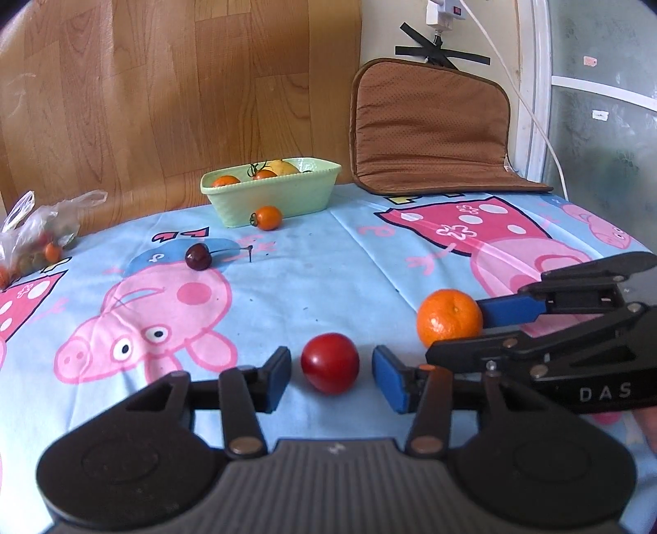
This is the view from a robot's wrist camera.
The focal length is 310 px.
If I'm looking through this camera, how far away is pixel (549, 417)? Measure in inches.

Approximately 2.3 in

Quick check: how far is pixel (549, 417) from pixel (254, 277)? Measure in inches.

Approximately 8.8 in

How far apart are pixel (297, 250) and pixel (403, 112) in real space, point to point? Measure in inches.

Approximately 14.8 in

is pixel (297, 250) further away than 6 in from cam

Yep

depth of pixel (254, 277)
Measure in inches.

Approximately 9.6 in

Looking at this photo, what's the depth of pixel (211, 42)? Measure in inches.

Approximately 13.2 in

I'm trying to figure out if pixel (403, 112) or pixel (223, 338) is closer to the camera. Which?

Pixel (223, 338)

